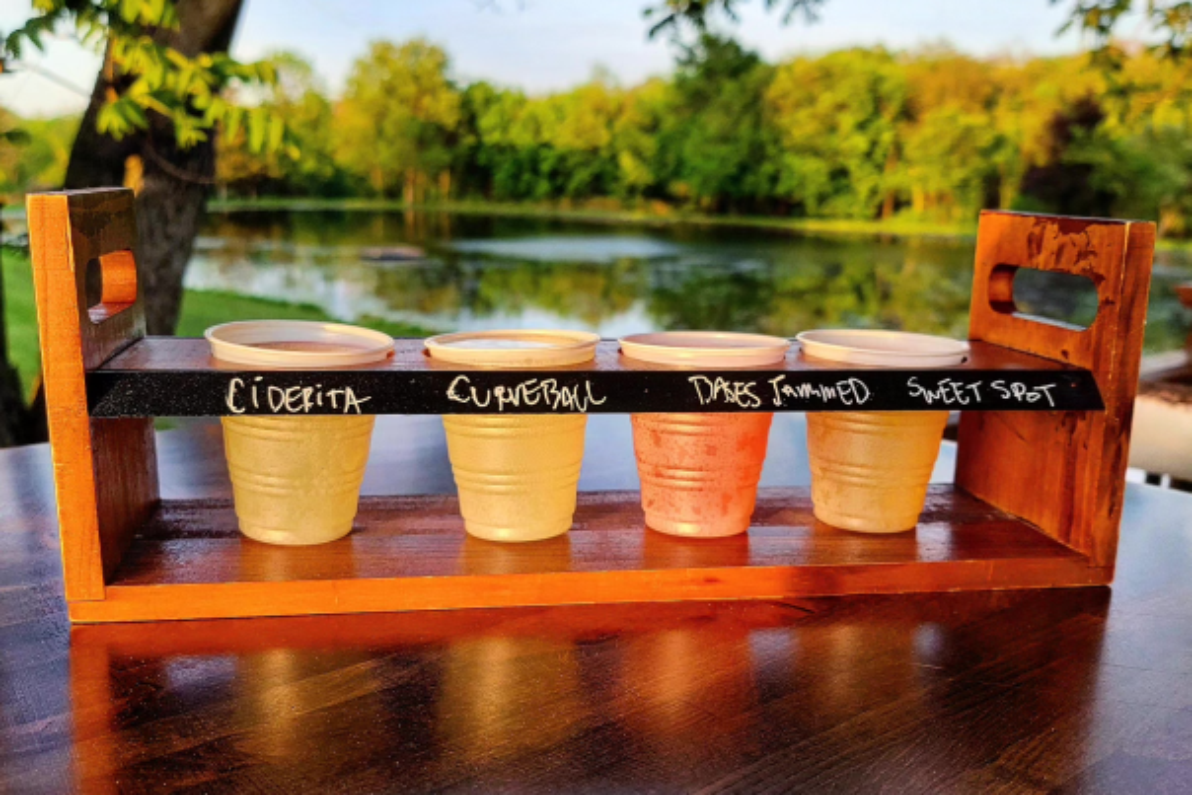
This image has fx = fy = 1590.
The z-distance from the camera to the plastic cup @ (297,448) is 0.55 metres.
In camera coordinates, pixel (531,567) has a depth of 0.56 metres.
The segment joining pixel (229,379) and the wooden tray base @ (567,565) has a length of 0.13 metres.
In camera coordinates, the wooden tray base @ (567,565) has a depth of 0.56 metres.
The wooden flight carrier @ (604,553) is at a depth of 0.57 metres.
From where the picture was taken, pixel (717,515) is about 0.58 metres away.
